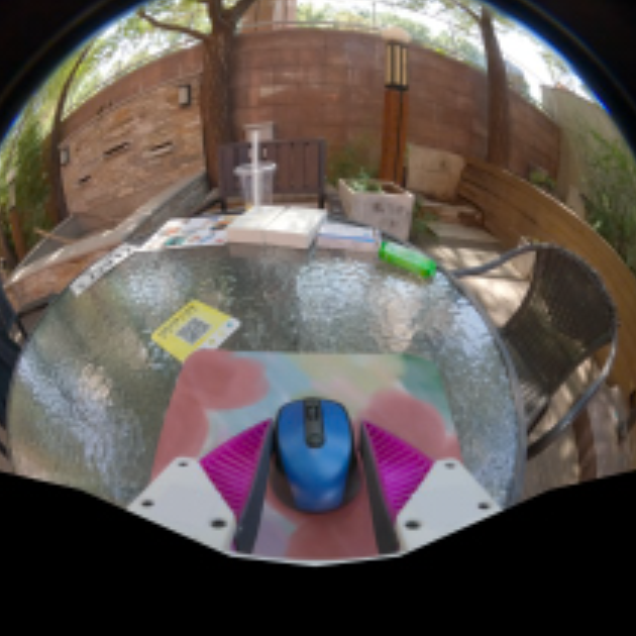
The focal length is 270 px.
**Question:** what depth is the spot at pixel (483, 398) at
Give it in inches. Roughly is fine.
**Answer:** 9 inches.

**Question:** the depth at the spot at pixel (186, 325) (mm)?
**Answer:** 290 millimetres.

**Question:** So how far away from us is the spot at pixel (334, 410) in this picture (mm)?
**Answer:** 163 millimetres.

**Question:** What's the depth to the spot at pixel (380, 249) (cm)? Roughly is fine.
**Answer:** 41 centimetres.

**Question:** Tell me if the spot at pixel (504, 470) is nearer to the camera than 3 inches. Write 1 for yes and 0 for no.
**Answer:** 0

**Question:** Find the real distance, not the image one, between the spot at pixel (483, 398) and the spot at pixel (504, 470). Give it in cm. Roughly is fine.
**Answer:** 8 centimetres.

